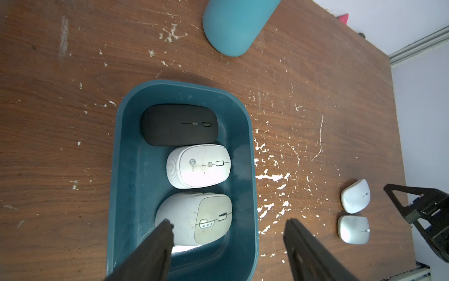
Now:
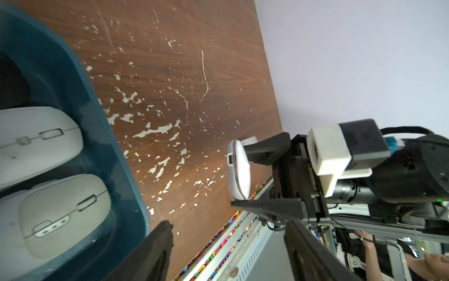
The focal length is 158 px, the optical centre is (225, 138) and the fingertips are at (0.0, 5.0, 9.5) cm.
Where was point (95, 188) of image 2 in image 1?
[228, 208]
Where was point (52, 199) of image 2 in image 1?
[211, 206]
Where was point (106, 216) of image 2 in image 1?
[226, 232]
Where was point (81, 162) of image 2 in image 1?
[224, 186]
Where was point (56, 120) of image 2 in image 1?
[223, 155]
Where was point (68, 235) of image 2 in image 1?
[209, 235]
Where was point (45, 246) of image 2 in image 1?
[200, 235]
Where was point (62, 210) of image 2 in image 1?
[212, 215]
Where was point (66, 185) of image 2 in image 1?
[218, 199]
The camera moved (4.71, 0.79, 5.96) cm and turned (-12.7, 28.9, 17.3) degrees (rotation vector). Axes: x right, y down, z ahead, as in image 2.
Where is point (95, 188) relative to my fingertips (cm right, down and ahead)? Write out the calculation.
Match in image 1: (228, 208)
Lens distortion: small
With the camera's turn undone = (228, 208) rotated by (12.7, -28.9, -17.3) degrees = (163, 182)
Parallax in x = 163 − 95 = 68 px
Pixels from centre = 163 − 225 = -62 px
Depth = (focal length × move right − pixels from centre × move ahead) ÷ parallax = (158 × 4.71 − (-62) × 5.96) ÷ 68 = (744.18 − (-369.52)) ÷ 68 = 1113.7 ÷ 68 = 16.4 cm
Right of the camera ≈ -13.6 cm
Down from the camera ≈ 4.9 cm
From the fingertips = (right, down, depth) − fingertips = (-13.6, 4.9, 16.4) − (0.0, 5.0, 9.5) = (-13.6, -0.1, 6.9) cm
Between the fingers? no
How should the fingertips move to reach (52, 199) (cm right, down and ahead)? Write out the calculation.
Match in image 1: (211, 206)
Lens distortion: small
With the camera's turn undone = (211, 206) rotated by (12.7, -28.9, -17.3) degrees = (144, 188)
Parallax in x = 144 − 52 = 92 px
Pixels from centre = 144 − 225 = -81 px
Depth = (focal length × move right − pixels from centre × move ahead) ÷ parallax = (158 × 4.71 − (-81) × 5.96) ÷ 92 = (744.18 − (-482.76)) ÷ 92 = 1226.94 ÷ 92 = 13.3 cm
Right of the camera ≈ -14.7 cm
Down from the camera ≈ 4.8 cm
From the fingertips = (right, down, depth) − fingertips = (-14.7, 4.8, 13.3) − (0.0, 5.0, 9.5) = (-14.7, -0.2, 3.8) cm
Between the fingers? no
